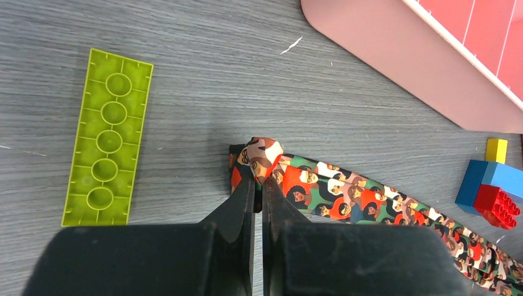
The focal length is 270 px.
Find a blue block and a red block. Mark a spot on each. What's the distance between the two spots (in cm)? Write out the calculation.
Blue block: at (476, 169), depth ≈ 33.9 cm
Red block: at (496, 206), depth ≈ 30.8 cm
Gap across the image ≈ 4.1 cm
Depth gap = 33.9 − 30.8 = 3.1 cm
Straight-line distance = √(gap across the image² + depth gap²) = √(4.1² + 3.1²) = 5.1 cm
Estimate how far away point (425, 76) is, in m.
0.224
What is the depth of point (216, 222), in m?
0.082
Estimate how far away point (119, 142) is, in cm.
15.1
